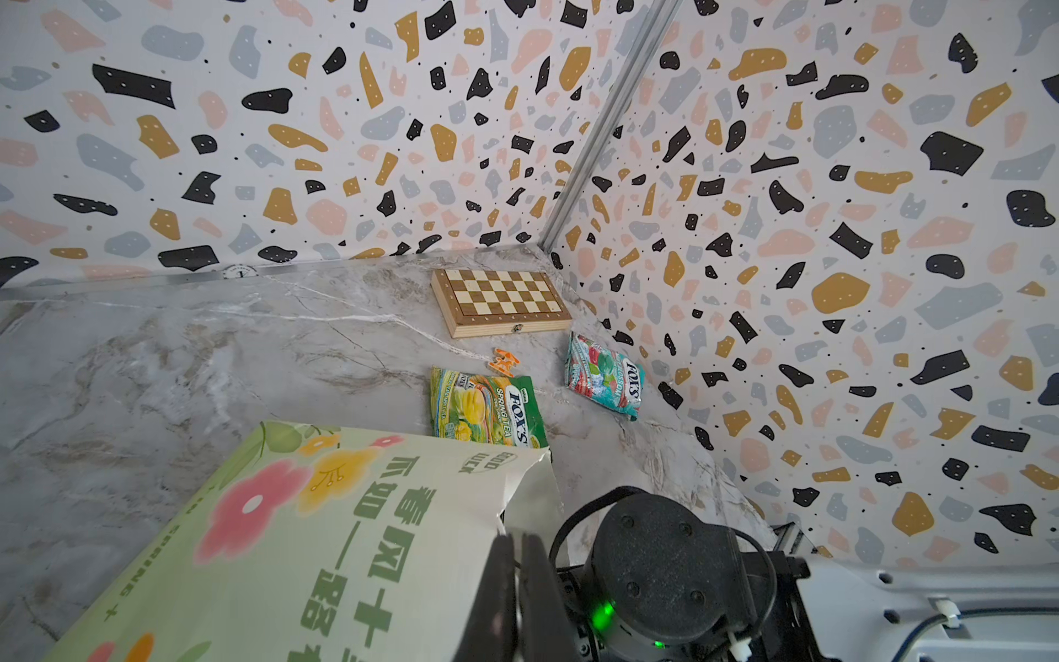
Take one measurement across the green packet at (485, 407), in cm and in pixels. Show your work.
Physical size ≈ 16.1 cm
Opposite edges: (430, 402), (539, 413)
Size in the image = sqrt((539 - 430)^2 + (413 - 402)^2) = 110 px
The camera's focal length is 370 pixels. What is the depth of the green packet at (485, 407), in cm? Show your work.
Distance = focal length * physical size / size in the image = 370 * 16.1 / 110 = 54.2 cm
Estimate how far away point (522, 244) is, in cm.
86.5
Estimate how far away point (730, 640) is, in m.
0.193
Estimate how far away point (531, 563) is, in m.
0.082
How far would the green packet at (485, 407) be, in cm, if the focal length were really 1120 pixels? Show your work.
Distance = focal length * physical size / size in the image = 1120 * 16.1 / 110 = 163.9 cm
